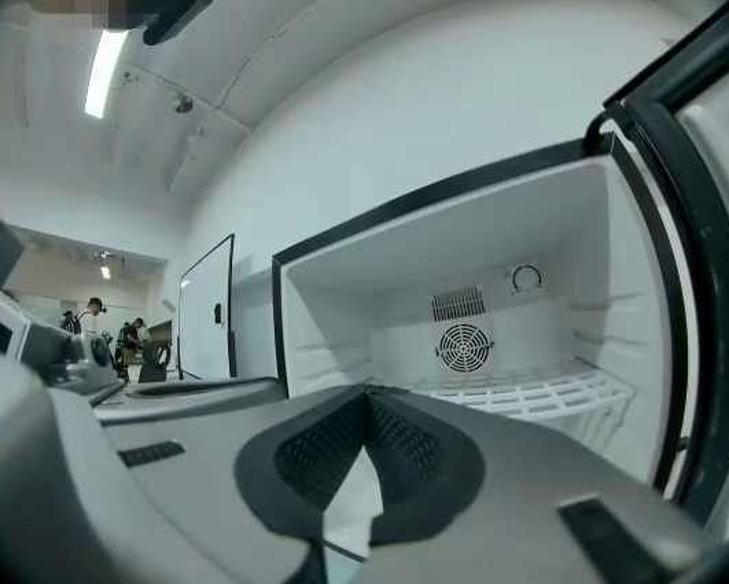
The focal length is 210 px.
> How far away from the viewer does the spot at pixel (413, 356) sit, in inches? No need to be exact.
Roughly 14 inches from the viewpoint.
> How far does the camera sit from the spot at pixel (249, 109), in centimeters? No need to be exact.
Its depth is about 135 centimeters.
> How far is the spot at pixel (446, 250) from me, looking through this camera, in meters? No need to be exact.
The camera is 0.23 meters from the spot at pixel (446, 250).
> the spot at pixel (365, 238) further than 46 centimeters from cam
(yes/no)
No.
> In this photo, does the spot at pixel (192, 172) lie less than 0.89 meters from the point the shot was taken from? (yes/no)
No.
